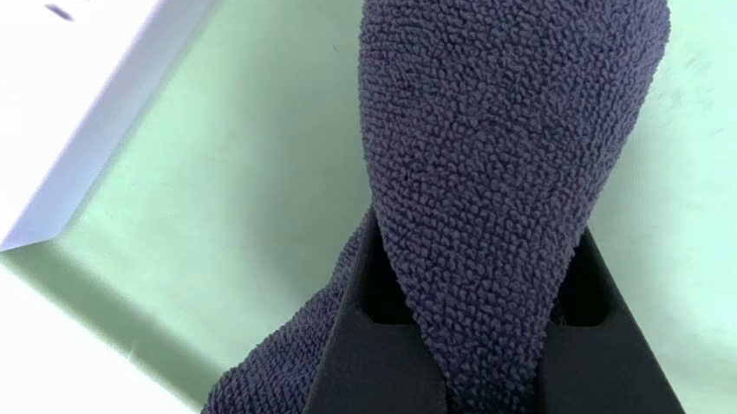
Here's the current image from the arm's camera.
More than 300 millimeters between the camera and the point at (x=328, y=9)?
no
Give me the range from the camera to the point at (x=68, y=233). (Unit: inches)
6.8 inches.
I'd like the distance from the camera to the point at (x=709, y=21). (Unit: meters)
0.153 meters or so.
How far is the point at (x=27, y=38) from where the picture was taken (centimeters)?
Depth: 13.9 centimeters.
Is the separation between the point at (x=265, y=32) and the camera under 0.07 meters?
no
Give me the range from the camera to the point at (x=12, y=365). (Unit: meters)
Maybe 0.178 meters.
